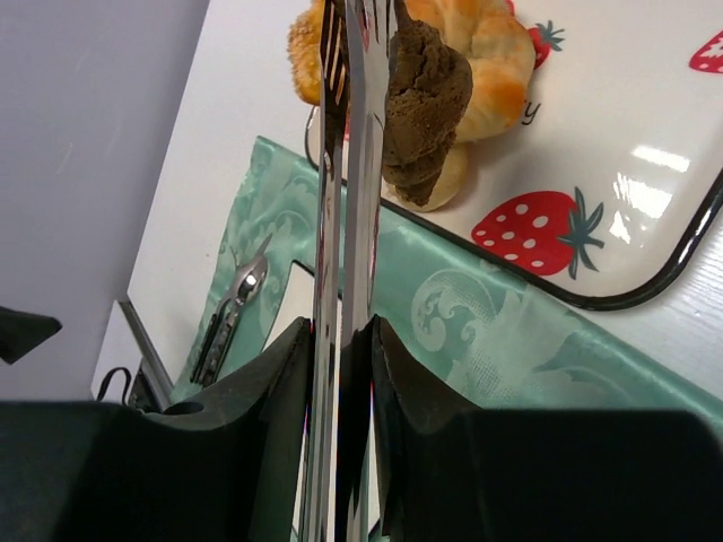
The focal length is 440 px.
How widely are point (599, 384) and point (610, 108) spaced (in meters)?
0.17

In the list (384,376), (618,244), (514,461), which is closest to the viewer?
(514,461)

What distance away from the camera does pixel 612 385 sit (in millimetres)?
251

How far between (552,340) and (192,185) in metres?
0.58

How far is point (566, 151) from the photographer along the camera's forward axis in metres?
0.28

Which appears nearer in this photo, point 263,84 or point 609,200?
point 609,200

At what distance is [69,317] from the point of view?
0.84 m

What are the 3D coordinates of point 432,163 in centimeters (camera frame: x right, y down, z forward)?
(3.6, -5.8, 22.6)

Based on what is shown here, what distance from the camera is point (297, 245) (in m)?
0.47

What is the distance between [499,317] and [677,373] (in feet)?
0.34

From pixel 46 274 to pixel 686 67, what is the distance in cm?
92.5

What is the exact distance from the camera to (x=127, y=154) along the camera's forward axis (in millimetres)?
762

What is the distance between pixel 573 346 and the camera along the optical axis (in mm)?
268

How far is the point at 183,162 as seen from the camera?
2.317 feet

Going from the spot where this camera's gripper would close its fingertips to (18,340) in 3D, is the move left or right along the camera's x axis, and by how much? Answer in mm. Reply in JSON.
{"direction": "left", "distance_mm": 311}

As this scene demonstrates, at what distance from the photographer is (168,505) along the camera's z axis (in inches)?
1.90

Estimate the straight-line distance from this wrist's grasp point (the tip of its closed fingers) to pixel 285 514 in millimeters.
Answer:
64

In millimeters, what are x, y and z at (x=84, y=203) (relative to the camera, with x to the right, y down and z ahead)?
(-483, -128, 761)

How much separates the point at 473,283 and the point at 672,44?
0.592ft

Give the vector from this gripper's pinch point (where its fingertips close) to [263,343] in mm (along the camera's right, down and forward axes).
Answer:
(-105, 59, 355)

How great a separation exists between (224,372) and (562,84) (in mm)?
478

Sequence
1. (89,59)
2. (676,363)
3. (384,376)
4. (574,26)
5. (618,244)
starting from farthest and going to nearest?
(89,59)
(574,26)
(618,244)
(676,363)
(384,376)

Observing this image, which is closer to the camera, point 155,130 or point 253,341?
point 253,341

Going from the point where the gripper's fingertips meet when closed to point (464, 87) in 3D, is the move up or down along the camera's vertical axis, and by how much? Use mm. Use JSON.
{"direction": "up", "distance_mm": 102}

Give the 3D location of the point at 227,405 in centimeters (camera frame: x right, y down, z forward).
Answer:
(-2.3, 2.2, 7.5)

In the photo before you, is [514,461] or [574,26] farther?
[574,26]

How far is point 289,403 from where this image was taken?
101 millimetres
